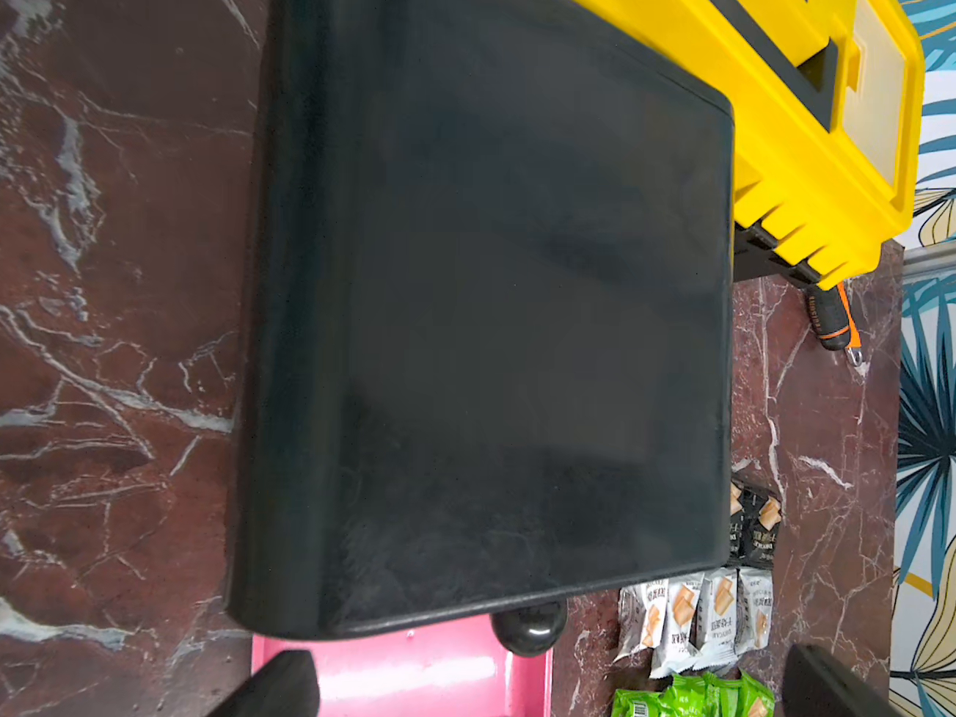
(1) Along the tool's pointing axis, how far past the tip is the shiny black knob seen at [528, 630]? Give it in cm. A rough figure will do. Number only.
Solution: 6
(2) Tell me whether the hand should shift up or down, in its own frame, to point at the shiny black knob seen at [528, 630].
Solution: down
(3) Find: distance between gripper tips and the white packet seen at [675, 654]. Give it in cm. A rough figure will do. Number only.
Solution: 38
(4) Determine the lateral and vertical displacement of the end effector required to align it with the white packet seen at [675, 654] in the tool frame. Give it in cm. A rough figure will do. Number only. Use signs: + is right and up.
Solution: (11, -29)
